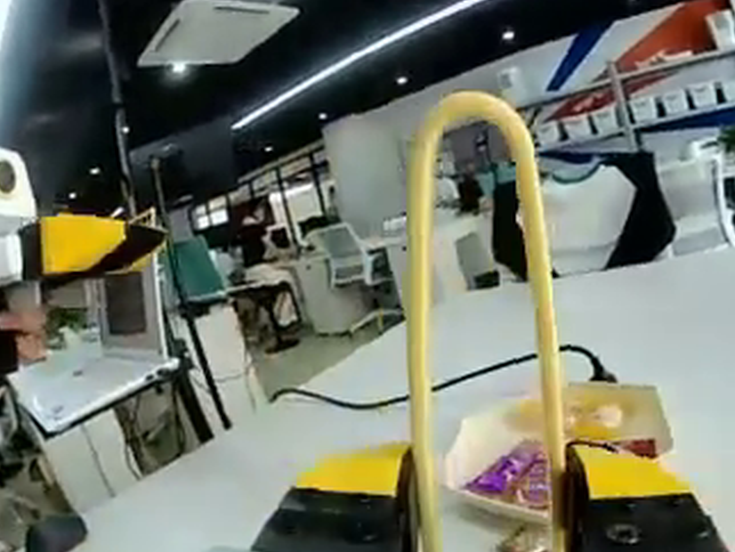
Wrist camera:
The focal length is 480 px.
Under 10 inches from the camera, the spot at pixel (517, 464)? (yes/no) no
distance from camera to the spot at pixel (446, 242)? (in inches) About 147.7 inches.
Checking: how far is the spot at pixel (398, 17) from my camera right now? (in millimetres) Maybe 3977 millimetres.
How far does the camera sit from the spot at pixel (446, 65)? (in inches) About 205.4 inches.
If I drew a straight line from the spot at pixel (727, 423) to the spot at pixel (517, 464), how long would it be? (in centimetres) About 19.5 centimetres apart.
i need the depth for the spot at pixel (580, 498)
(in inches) Depth: 3.2 inches.
